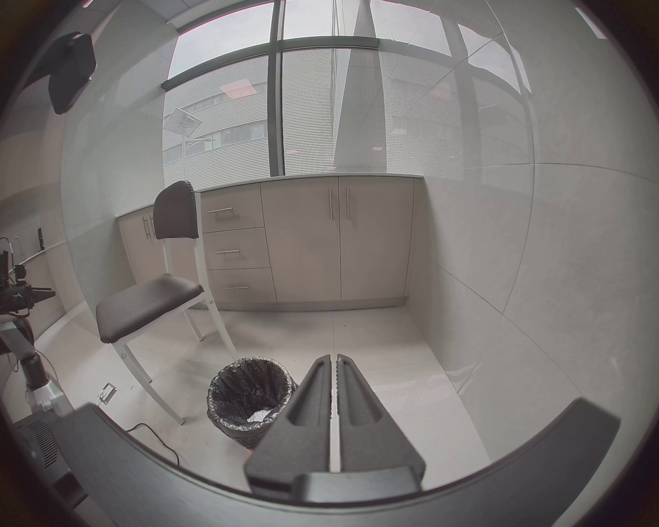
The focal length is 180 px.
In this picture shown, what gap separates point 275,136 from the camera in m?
1.060

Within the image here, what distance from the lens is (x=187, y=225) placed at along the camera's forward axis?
47.2cm

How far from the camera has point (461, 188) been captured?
0.509 meters

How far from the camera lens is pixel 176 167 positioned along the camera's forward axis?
1153 millimetres

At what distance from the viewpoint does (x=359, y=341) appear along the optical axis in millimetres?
855

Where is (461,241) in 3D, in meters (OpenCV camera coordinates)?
(0.474, -0.080, 0.548)

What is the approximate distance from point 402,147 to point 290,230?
84.1 centimetres

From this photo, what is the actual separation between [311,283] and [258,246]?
349 millimetres

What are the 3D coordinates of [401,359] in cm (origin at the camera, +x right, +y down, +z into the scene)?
(33.0, 44.1, 72.5)

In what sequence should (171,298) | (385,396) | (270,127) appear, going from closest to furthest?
1. (171,298)
2. (385,396)
3. (270,127)

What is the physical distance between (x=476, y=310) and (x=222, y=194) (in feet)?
3.929

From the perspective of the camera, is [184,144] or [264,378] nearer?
[264,378]

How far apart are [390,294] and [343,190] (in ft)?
2.108

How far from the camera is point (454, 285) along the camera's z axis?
1.966ft

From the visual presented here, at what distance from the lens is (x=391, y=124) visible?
1.011 m

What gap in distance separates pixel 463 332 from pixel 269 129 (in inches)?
62.71

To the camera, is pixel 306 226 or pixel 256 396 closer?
pixel 256 396

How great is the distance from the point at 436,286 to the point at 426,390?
445 millimetres

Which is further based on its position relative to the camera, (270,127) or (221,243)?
(270,127)

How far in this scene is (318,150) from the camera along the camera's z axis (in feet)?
3.886

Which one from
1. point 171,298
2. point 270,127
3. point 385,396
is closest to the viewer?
point 171,298

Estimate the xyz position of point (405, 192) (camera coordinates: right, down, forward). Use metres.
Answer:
(0.379, -0.352, 0.803)

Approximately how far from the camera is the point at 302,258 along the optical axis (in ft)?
3.047
